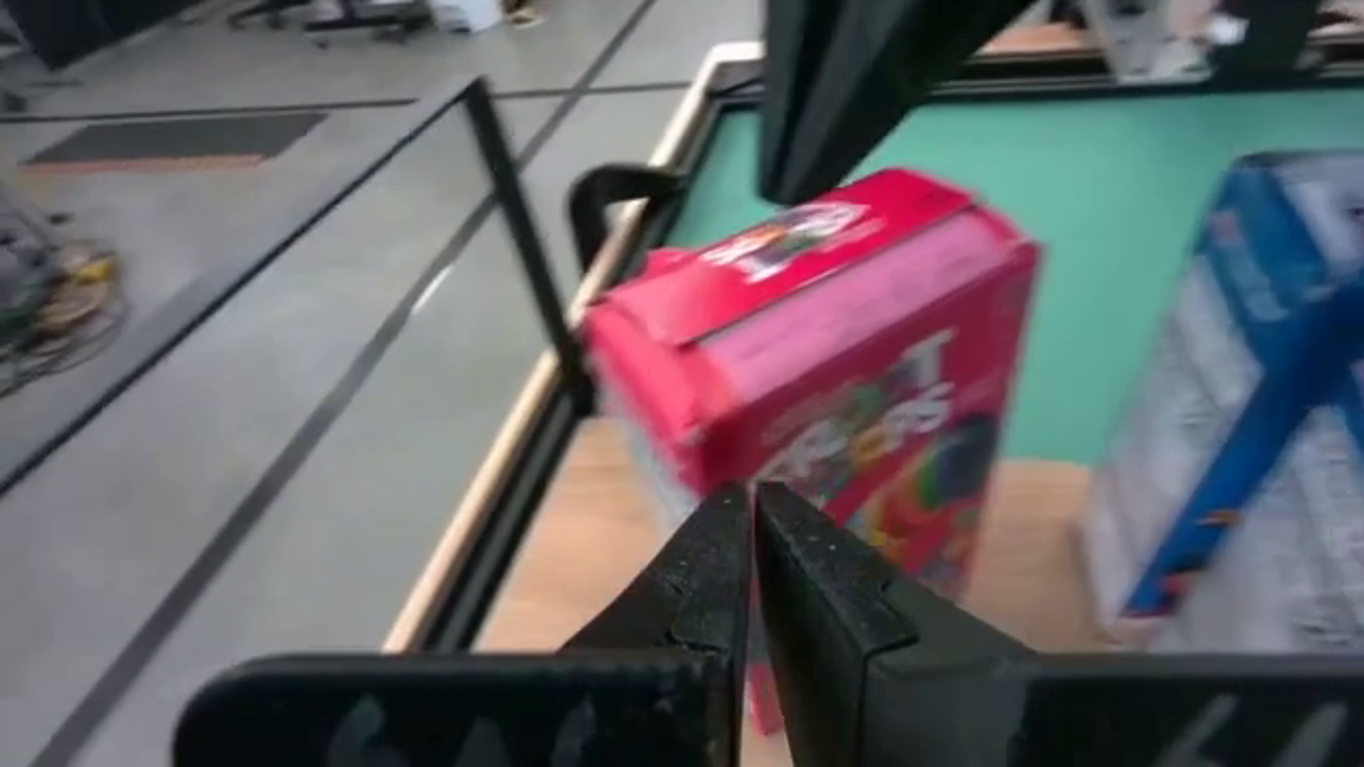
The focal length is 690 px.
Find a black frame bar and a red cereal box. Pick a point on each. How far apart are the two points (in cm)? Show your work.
Black frame bar: pixel (1030, 75), depth ≈ 50.7 cm
Red cereal box: pixel (802, 344), depth ≈ 10.8 cm
Offset across the image ≈ 32.7 cm
Depth offset = 50.7 − 10.8 = 39.9 cm
Straight-line distance = √(offset across the image² + depth offset²) = √(32.7² + 39.9²) = 51.6 cm
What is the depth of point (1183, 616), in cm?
15.4
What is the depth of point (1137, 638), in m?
0.17
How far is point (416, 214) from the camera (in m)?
2.31
